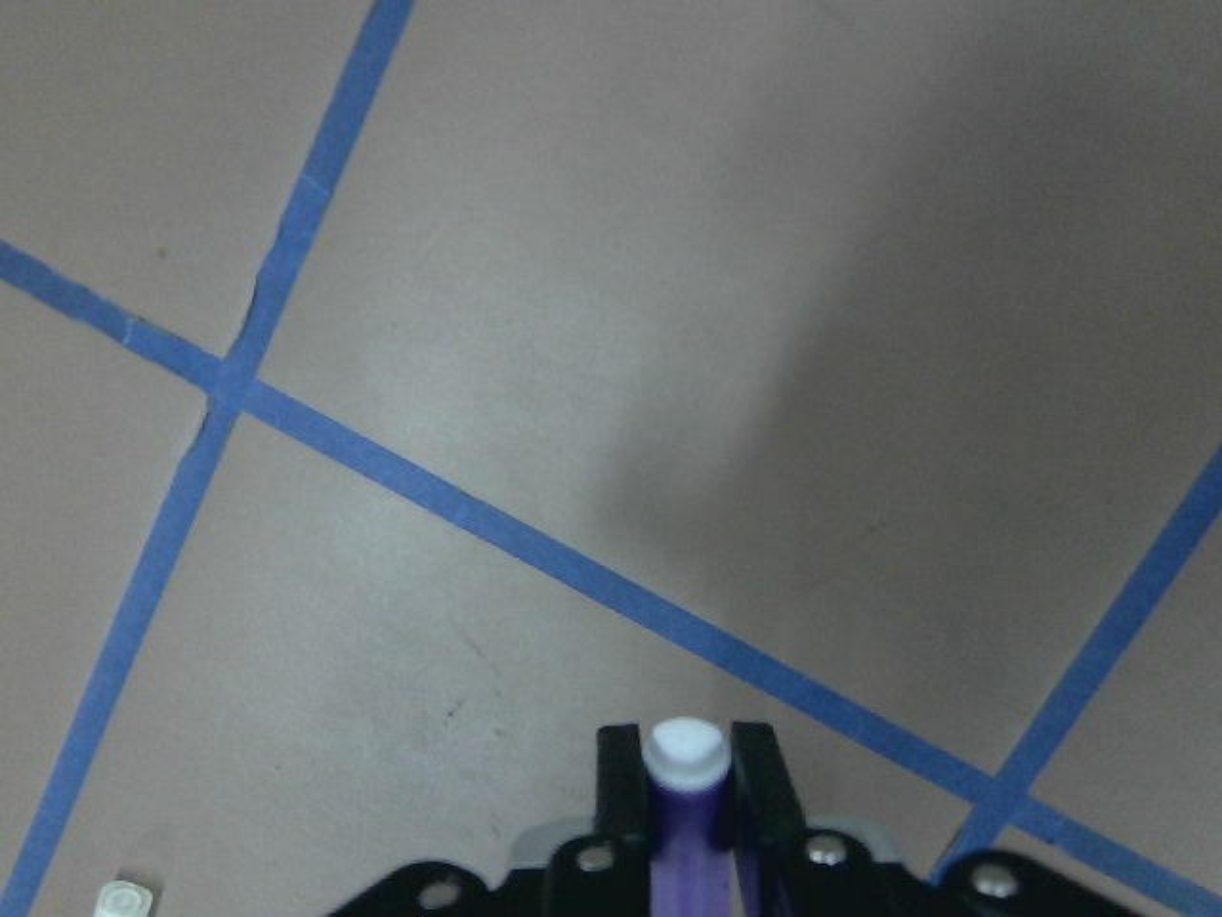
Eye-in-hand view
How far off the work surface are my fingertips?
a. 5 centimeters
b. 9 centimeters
b. 9 centimeters
